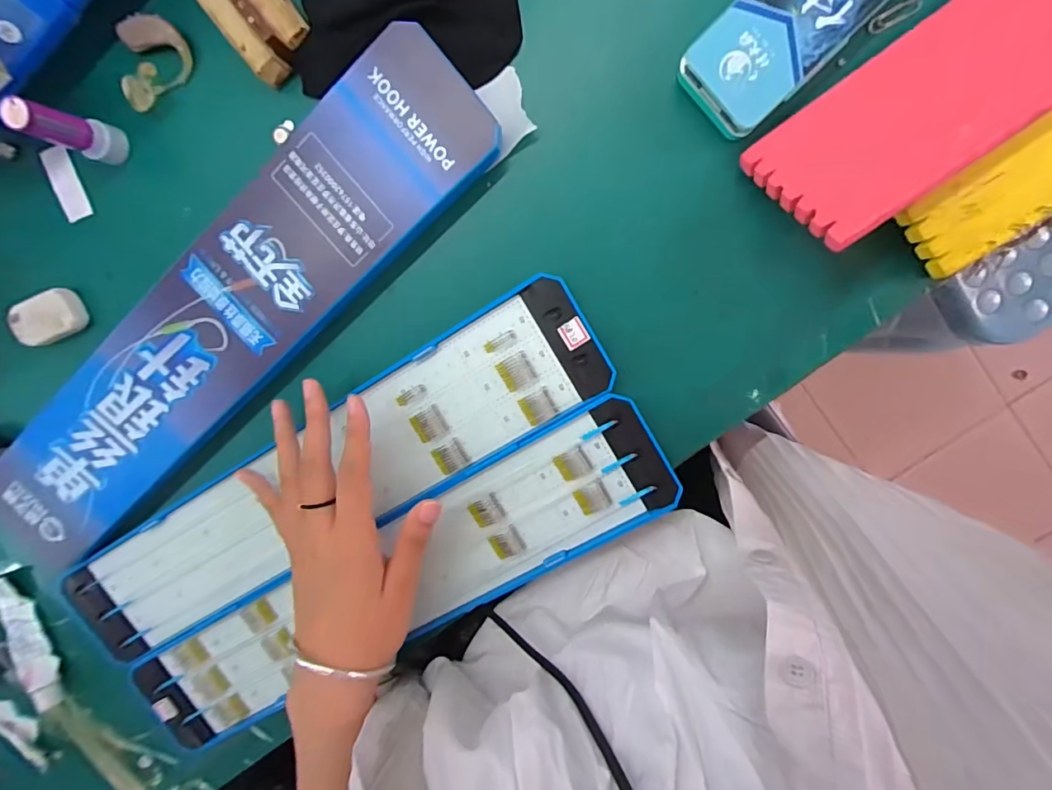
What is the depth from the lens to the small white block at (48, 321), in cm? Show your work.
Edge pixels: (11, 333), (84, 302)
Physical size across the line of sight: about 5.4 cm
Size in pixels = sqrt((84 - 11)^2 + (333 - 302)^2) = 79 px
Focal length: about 490 px
Distance from the camera = focal length * physical size / size in pixels = 490 * 5.4 / 79 = 33.5 cm
